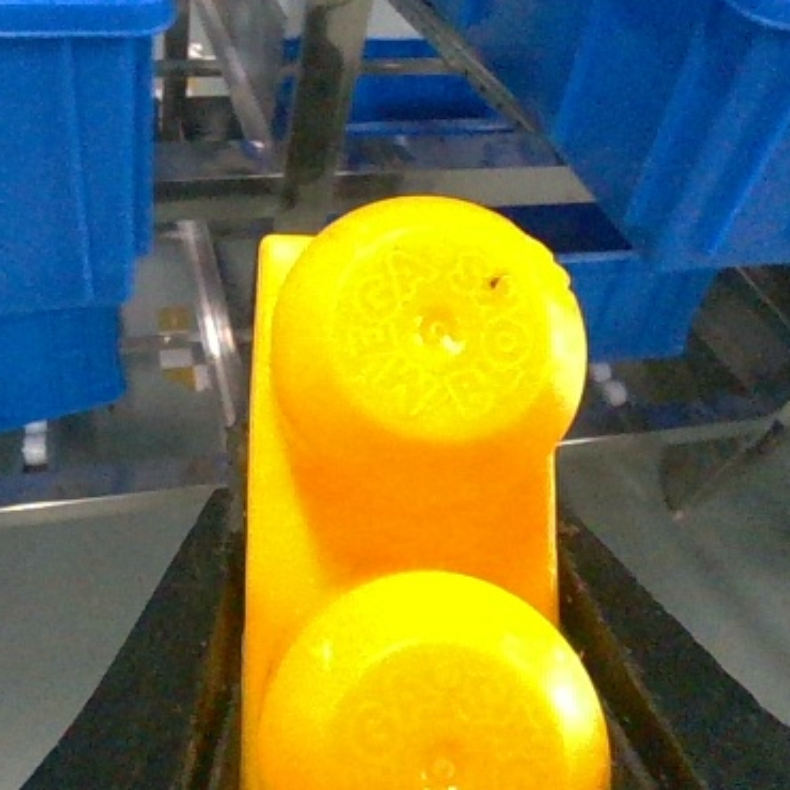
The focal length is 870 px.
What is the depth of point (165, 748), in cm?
6.2
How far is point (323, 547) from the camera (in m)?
0.077
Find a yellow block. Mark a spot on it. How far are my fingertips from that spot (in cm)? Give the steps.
Where the fingertips would meet: pixel (383, 527), depth ≈ 10.0 cm
Yellow block: pixel (421, 440), depth ≈ 6.9 cm
Ahead = object depth - fingertip depth = 6.9 - 10.0 = -3.1 cm
Right of the fingertips ≈ 0.0 cm
Down from the fingertips ≈ -1.4 cm
Distance = √(ahead² + right² + down²) = √((-3.1)² + 0.0² + (-1.4)²) = 3.4 cm
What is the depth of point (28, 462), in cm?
89.0
